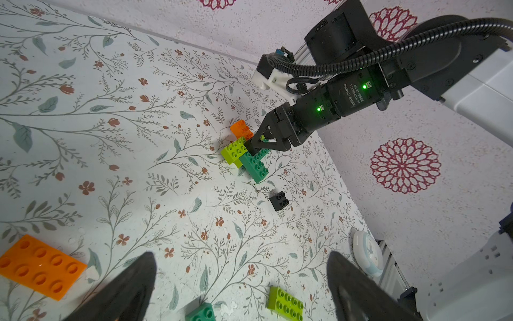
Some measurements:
If this photo were flipped horizontally, left to right, would the lime green brick near <236, 149> be on the right or left side of the orange brick near <36, 265>?
=> left
If y coordinates were measured upward from the bottom edge of the photo, which of the orange brick near <36, 265> or the lime green brick near <236, 149> would have the larger y?
=> the lime green brick
Would the lens need a shorter focus distance for the lime green brick near <236, 149> than for the orange brick near <36, 265>?
=> no
After a left-right flip of the image, is the lime green brick near <236, 149> to the left or right of the orange brick near <36, 265>?
=> left
Cutting away the image from the top down, is the orange brick near <36, 265> gone before the lime green brick near <236, 149>?
=> no
